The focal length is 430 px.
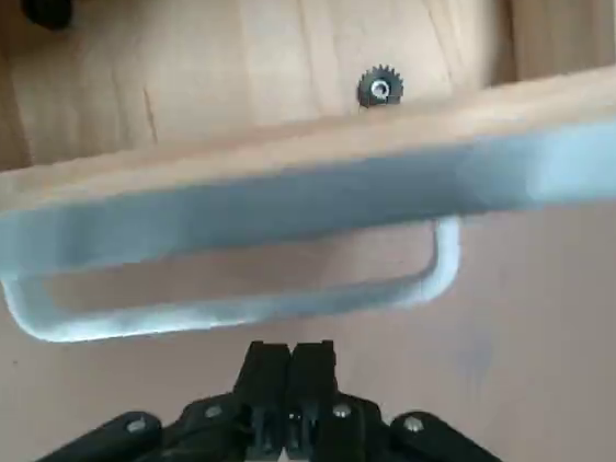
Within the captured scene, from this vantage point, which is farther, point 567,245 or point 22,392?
point 22,392

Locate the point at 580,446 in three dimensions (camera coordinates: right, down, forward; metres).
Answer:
(0.262, 0.207, 0.396)

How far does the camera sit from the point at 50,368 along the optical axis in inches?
18.88

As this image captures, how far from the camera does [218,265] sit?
42.9cm

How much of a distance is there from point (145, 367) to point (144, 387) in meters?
0.023

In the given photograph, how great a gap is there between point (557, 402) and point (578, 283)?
118 mm

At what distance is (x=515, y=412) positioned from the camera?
1.318ft

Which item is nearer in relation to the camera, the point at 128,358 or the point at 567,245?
the point at 567,245

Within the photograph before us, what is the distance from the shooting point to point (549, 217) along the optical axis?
1.224 feet

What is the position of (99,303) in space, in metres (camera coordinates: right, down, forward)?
(-0.224, 0.078, 0.458)

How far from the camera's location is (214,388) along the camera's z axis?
449 mm

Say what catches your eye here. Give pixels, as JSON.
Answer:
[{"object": "bare wooden floor", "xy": [238, 64]}, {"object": "pale bar handle", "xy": [229, 312]}]

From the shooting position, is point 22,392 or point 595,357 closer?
point 595,357

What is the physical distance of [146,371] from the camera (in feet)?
1.511

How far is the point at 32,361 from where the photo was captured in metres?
0.482

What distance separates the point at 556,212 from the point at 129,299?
427 mm

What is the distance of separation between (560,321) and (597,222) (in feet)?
0.314

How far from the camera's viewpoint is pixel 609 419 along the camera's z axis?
38.8 cm
